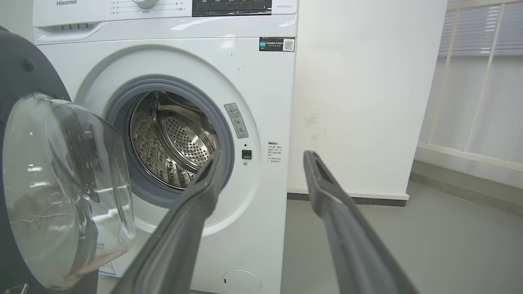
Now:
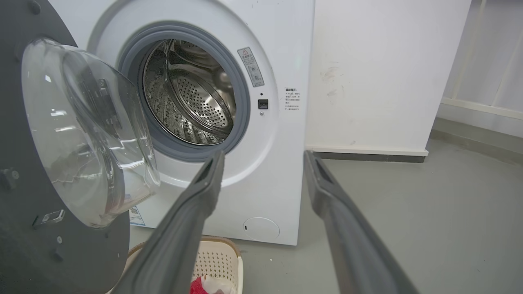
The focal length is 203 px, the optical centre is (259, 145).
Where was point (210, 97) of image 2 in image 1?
[196, 137]
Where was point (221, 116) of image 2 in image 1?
[207, 157]
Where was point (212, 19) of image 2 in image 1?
[201, 77]
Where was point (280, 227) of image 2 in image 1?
[262, 280]
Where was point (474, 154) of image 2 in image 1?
[452, 197]
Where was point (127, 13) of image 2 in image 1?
[120, 65]
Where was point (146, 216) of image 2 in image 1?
[117, 265]
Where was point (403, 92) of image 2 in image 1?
[381, 138]
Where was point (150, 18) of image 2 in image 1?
[142, 71]
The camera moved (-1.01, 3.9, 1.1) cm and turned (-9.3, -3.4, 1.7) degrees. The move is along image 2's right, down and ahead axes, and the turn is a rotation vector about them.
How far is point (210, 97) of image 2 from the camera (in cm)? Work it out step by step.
Match in image 1: (196, 137)
Lens distortion: small
Without the rotation = (196, 137) rotated by (9.3, 3.4, -1.7) degrees = (207, 106)
Parallax in y = 106 - 97 = 9 px, too small to triangulate
Depth ≈ 87.8 cm
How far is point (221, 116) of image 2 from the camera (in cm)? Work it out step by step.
Match in image 1: (207, 157)
Lens distortion: small
Without the rotation = (207, 157) rotated by (9.3, 3.4, -1.7) degrees = (219, 125)
Parallax in y = 125 - 116 = 9 px, too small to triangulate
Depth ≈ 90.7 cm
